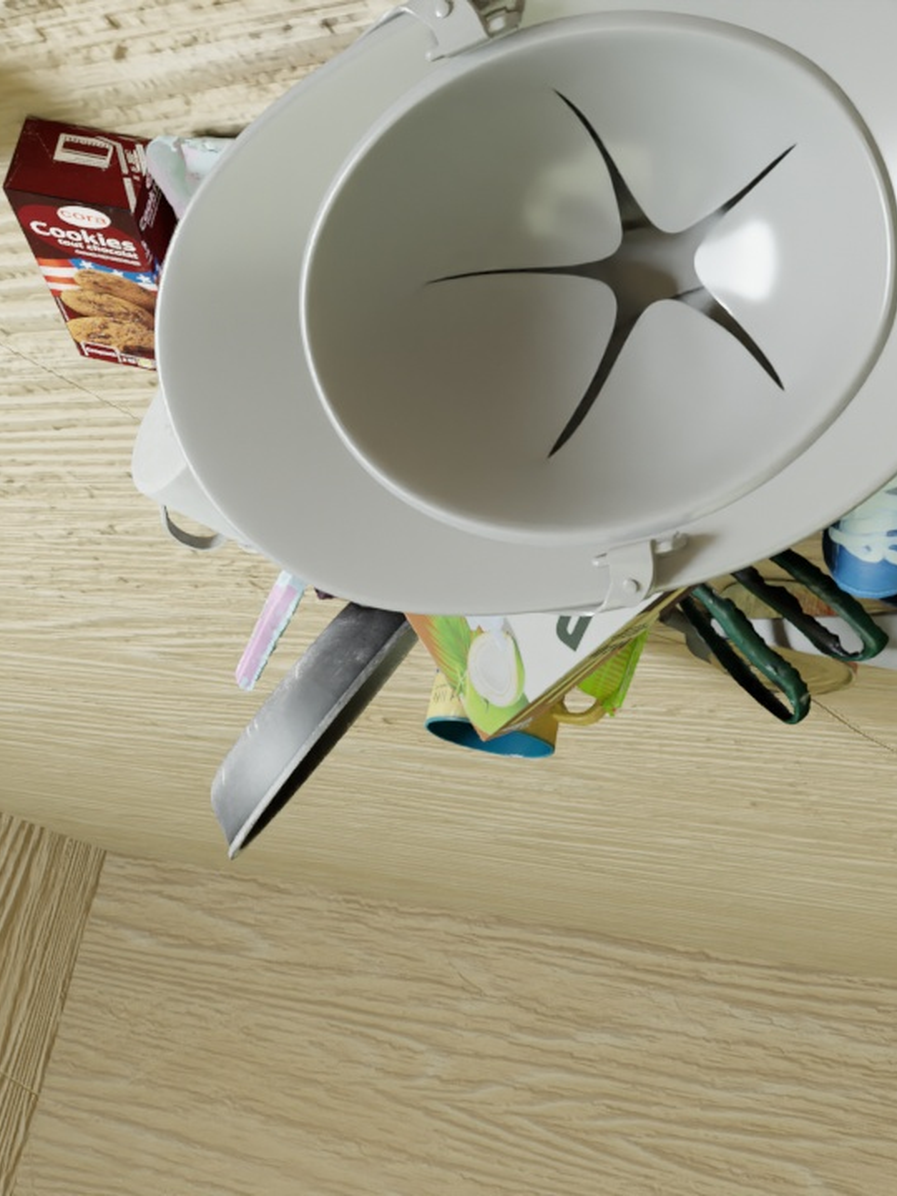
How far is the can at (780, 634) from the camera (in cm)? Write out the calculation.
Edges: (727, 576), (835, 693)
Real size ≈ 9.4 cm
Apparent size = √((835 - 727)² + (693 - 576)²) = 159 px
Focal length ≈ 1520 px
Depth = focal length · real size / apparent size = 1520 · 9.4 / 159 = 89.9 cm
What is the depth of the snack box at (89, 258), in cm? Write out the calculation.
Edges: (89, 127), (89, 358)
Real size ≈ 9.7 cm
Apparent size = 358 - 127 = 231 px
Depth = focal length · real size / apparent size = 1520 · 9.7 / 231 = 63.8 cm
